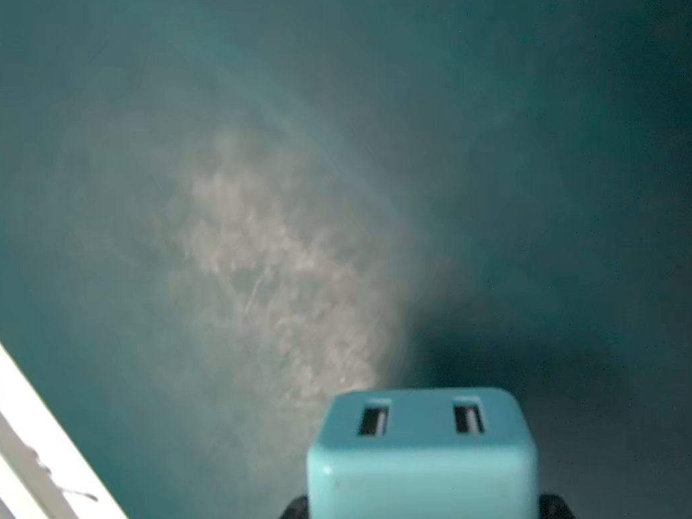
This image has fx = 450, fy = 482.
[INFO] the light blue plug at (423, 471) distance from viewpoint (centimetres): 7
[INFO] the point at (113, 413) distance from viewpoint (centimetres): 15
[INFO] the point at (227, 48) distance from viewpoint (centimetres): 13
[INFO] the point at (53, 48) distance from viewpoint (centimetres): 14
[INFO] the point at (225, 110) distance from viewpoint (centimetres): 13
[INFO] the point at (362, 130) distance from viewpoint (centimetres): 12
